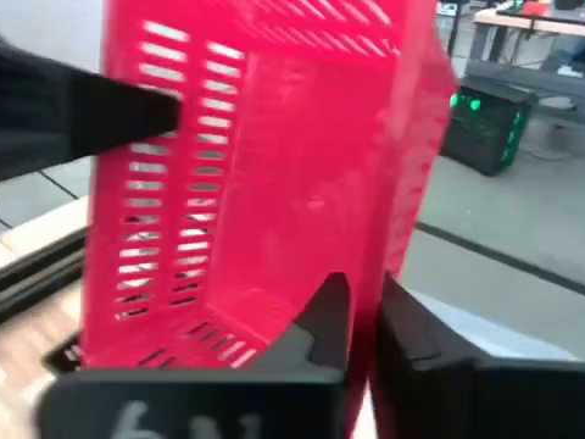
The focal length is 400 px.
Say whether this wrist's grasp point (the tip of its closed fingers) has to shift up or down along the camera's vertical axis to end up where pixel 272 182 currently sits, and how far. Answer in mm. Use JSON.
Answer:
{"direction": "up", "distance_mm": 37}

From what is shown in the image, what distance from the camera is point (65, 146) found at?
0.414 feet

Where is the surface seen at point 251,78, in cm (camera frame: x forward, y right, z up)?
(18.3, -1.9, 6.5)

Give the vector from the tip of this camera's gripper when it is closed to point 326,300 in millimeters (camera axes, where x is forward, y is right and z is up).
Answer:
(-25, -6, 2)

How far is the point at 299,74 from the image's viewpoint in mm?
172

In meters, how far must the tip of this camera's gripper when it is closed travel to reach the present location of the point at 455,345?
0.047

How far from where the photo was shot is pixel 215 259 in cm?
20.1

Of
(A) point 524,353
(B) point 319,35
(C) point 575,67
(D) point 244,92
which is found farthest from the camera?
(C) point 575,67

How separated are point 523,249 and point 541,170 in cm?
95.4

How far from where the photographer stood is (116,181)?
0.511ft

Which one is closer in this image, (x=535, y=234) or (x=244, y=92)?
(x=244, y=92)

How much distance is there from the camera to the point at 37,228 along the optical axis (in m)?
0.605

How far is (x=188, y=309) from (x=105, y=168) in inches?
3.15

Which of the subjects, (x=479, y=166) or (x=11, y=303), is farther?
(x=479, y=166)

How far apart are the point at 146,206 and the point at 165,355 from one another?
67 mm

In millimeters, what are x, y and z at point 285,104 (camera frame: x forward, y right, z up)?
(177, -3, 51)

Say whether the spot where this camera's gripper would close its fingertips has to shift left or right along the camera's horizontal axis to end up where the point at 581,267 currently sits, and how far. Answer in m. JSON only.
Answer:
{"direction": "right", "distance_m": 1.337}

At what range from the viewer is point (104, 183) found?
0.152 metres

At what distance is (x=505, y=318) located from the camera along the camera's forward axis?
1526 mm

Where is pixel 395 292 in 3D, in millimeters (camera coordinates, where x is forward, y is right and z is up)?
(88, 23, -16)

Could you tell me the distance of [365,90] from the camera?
0.523ft

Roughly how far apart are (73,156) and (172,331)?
3.76 inches

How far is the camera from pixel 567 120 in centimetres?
244.6

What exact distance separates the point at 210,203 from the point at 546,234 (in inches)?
88.38

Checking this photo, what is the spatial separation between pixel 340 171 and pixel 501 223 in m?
2.179

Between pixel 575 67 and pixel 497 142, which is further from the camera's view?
pixel 497 142

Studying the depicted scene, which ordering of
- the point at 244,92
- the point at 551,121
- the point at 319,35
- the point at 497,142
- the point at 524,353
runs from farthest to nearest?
1. the point at 551,121
2. the point at 497,142
3. the point at 524,353
4. the point at 244,92
5. the point at 319,35
